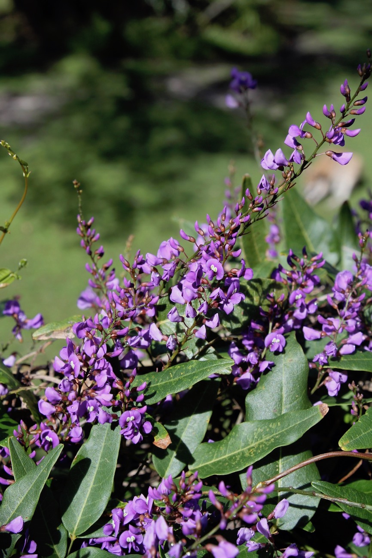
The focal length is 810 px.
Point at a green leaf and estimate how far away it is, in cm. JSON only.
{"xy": [282, 459], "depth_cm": 29.1}
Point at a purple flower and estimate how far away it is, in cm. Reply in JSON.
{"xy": [134, 424], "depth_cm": 27.7}
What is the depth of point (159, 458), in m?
0.29
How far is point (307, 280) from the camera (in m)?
0.32
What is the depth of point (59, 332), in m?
0.32
